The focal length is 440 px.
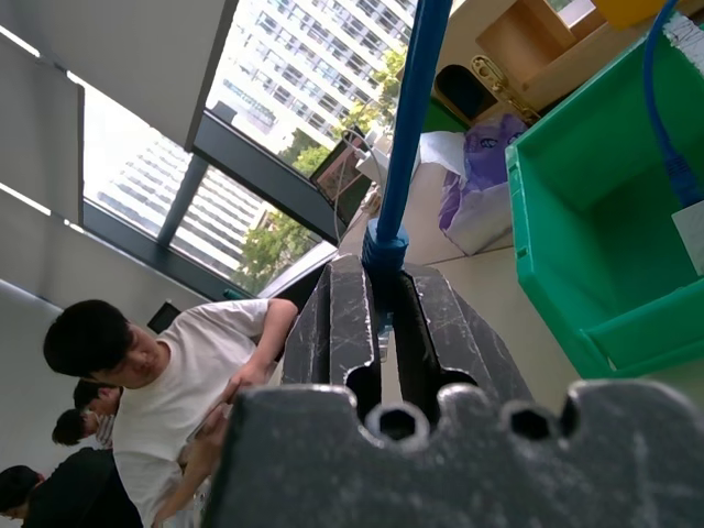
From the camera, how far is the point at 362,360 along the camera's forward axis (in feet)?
0.210

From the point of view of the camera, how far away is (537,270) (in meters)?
0.211

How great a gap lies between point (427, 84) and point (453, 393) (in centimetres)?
4.8

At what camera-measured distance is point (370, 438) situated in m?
0.052

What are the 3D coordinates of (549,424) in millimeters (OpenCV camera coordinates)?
(27, 21, 57)

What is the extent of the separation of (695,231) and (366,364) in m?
0.215

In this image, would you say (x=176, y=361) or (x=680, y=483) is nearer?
(x=680, y=483)

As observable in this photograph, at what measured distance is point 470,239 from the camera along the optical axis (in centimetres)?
38.7

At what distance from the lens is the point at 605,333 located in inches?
7.59

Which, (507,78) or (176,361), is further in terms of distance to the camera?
(176,361)

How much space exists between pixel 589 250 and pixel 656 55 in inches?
4.44

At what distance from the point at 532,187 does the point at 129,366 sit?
36.14 inches

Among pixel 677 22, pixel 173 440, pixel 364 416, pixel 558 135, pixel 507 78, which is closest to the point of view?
pixel 364 416

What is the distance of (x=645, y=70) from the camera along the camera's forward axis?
23.0 centimetres

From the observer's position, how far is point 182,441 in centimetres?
98.3

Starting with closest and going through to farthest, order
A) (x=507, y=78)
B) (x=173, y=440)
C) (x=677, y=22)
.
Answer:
(x=677, y=22) → (x=507, y=78) → (x=173, y=440)

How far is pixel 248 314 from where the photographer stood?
1078 millimetres

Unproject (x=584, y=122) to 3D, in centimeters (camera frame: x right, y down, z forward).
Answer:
(15.0, -8.9, 26.9)

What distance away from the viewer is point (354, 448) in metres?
0.050

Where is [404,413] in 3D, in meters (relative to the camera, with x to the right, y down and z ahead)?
(0.009, 0.021, 0.062)

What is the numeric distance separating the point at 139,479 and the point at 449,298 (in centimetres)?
113.9

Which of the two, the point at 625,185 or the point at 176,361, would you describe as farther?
the point at 176,361

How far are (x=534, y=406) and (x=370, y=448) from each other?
2.5cm
